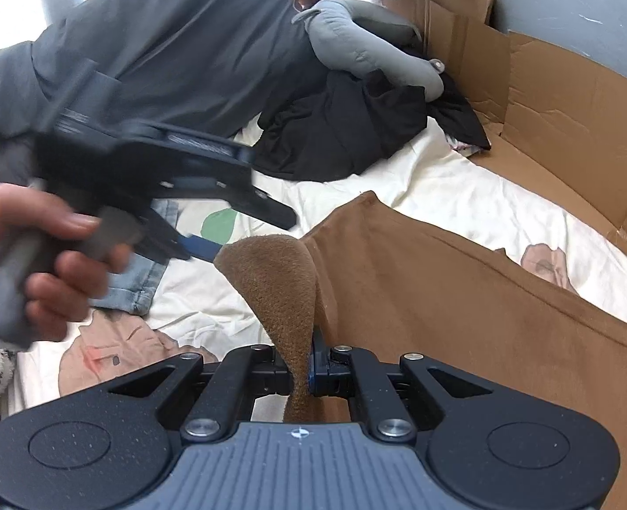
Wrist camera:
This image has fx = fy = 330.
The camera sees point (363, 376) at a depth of eight centimetres.
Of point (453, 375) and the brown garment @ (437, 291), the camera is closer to point (453, 375).
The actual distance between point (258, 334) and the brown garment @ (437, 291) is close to eighteen centimetres.
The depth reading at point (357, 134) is forty-four centimetres.
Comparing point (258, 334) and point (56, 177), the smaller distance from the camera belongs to point (56, 177).
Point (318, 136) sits forty-seven centimetres from the camera.
